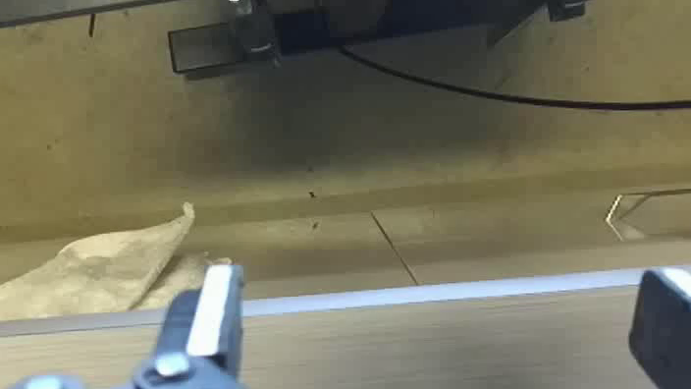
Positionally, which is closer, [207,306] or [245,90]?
[207,306]

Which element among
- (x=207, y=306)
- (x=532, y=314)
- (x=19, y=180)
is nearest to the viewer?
(x=207, y=306)

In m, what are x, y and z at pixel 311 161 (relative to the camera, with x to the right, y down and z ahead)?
(-0.066, -0.062, 1.371)

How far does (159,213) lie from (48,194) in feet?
0.716

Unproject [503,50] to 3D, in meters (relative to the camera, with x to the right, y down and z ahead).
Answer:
(0.299, -0.274, 1.404)

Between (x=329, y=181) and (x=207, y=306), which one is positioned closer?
(x=207, y=306)

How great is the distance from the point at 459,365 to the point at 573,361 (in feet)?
0.188

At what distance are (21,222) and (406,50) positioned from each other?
81.7 centimetres

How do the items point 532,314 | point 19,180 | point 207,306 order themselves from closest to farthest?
point 207,306, point 532,314, point 19,180

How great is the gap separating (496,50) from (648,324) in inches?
51.13

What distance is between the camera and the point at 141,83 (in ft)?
4.421

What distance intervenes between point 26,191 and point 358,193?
2.100 feet

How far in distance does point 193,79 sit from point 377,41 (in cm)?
35.6

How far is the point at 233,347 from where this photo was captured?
13.1cm

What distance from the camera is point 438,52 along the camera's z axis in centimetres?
140.1

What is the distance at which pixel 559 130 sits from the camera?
1381mm

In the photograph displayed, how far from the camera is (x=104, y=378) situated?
36.8cm

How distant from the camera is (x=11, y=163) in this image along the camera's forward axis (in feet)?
4.439

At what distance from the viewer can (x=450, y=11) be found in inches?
53.44

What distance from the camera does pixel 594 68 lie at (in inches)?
55.61

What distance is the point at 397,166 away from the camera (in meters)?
1.377

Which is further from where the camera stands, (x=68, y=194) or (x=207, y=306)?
(x=68, y=194)

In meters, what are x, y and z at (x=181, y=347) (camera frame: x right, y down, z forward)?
(-0.029, 0.027, 0.123)
